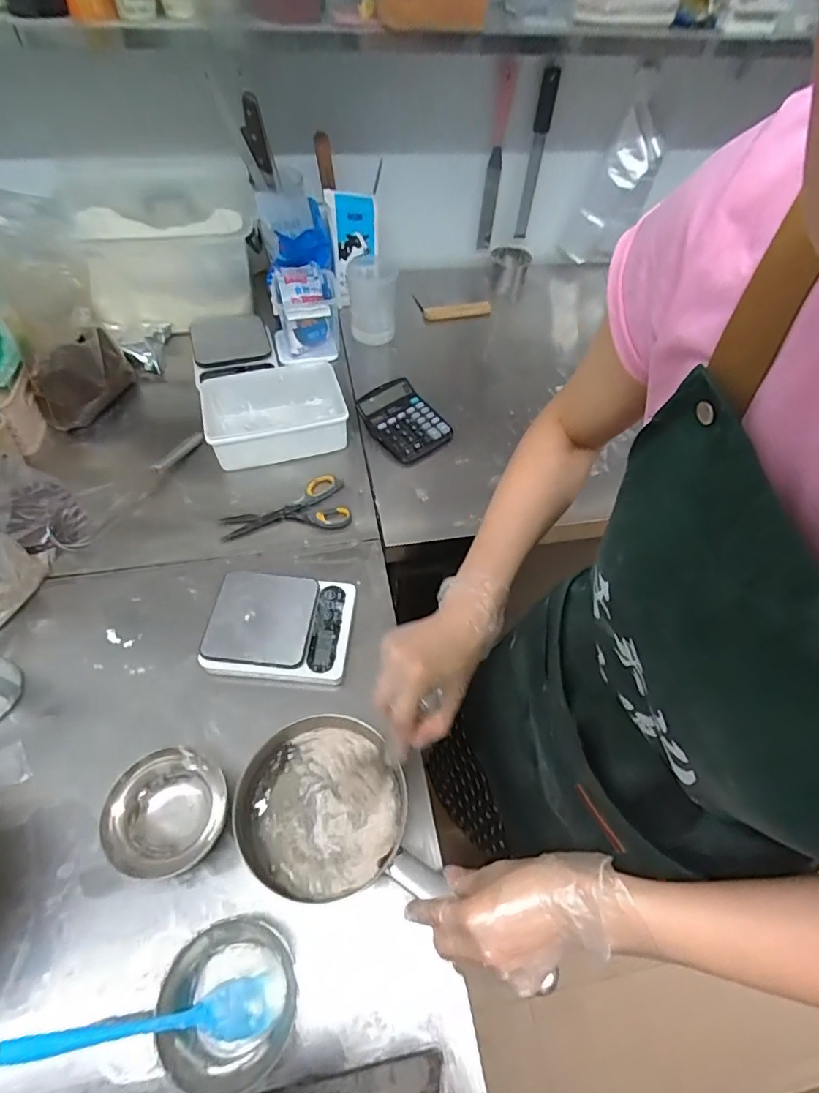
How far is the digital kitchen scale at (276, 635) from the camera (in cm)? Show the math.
Edge pixels: (208, 621), (350, 635)
Physical span across the line of sight ≈ 18.0 cm
Span in pixels = √((350 - 208)² + (635 - 621)²) = 143 px
Focal length ≈ 520 px
Distance from the camera = focal length · physical span / span in pixels = 520 · 18.0 / 143 = 65.5 cm
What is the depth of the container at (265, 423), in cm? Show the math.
Edge pixels: (203, 429), (346, 405)
Physical span across the line of sight ≈ 24.0 cm
Span in pixels = √((346 - 203)² + (429 - 405)²) = 145 px
Distance from the camera = focal length · physical span / span in pixels = 520 · 24.0 / 145 = 86.1 cm
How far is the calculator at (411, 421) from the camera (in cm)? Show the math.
Edge pixels: (371, 390), (431, 455)
Physical span across the line of sight ≈ 15.4 cm
Span in pixels = √((431 - 371)² + (455 - 390)²) = 88 px
Distance from the camera = focal length · physical span / span in pixels = 520 · 15.4 / 88 = 91.0 cm
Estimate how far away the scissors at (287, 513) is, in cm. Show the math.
Edge pixels: (220, 524), (345, 506)
Physical span across the line of sight ≈ 19.2 cm
Span in pixels = √((345 - 220)² + (524 - 506)²) = 126 px
Distance from the camera = focal length · physical span / span in pixels = 520 · 19.2 / 126 = 79.2 cm
